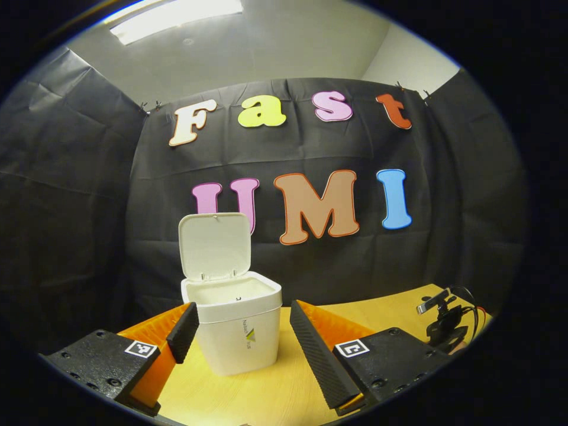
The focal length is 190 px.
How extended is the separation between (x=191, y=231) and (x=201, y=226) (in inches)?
1.08

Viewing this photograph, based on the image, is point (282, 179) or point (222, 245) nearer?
point (222, 245)

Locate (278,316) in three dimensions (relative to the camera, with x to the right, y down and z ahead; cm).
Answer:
(-0.1, 24.7, 33.9)

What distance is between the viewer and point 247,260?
1.627ft

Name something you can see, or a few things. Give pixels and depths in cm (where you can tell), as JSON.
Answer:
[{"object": "lid", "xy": [214, 245], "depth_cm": 44.4}, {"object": "lit ceiling panel", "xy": [176, 15]}, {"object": "bin", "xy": [238, 326], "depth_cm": 28.1}]

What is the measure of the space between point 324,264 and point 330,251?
2.58 inches

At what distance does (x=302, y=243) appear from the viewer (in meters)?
0.726

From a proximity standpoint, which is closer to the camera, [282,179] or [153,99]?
[282,179]

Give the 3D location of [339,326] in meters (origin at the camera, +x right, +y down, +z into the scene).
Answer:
(0.040, 0.082, 0.097)

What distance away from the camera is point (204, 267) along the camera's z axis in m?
0.427

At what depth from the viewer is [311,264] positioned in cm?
73.1

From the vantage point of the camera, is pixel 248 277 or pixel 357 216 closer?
pixel 248 277

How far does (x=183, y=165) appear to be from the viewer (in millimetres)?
759

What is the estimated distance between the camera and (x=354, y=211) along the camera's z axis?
712 millimetres

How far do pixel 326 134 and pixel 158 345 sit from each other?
2.804 feet

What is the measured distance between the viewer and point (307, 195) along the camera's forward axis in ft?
2.307

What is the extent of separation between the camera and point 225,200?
740mm

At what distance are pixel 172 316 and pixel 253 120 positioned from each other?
2.904ft
